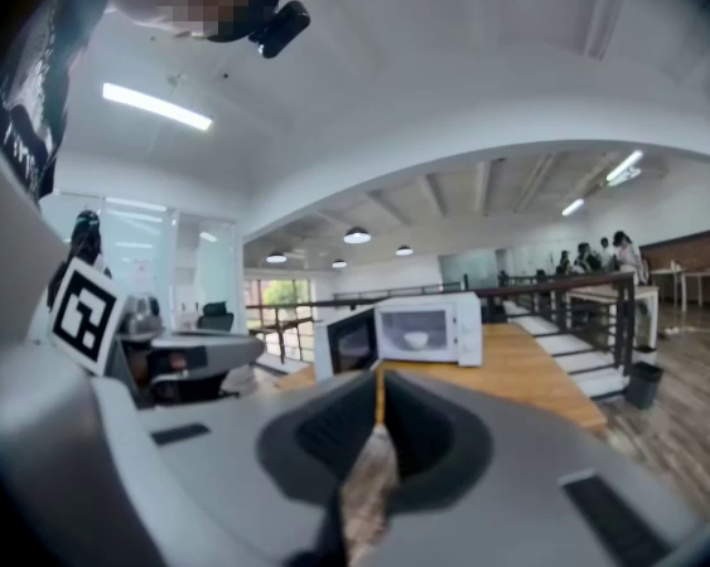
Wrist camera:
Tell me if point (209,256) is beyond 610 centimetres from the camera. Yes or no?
No.
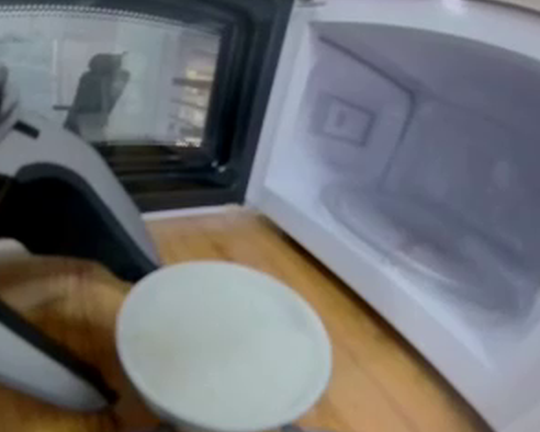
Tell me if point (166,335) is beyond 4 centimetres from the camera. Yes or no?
Yes.
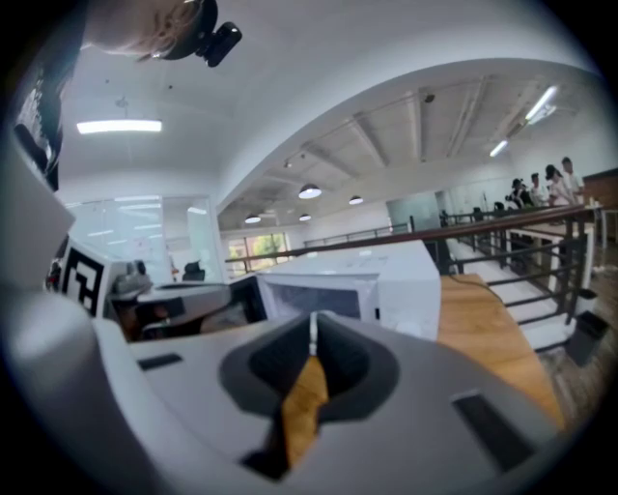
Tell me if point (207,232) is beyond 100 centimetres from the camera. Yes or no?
Yes.
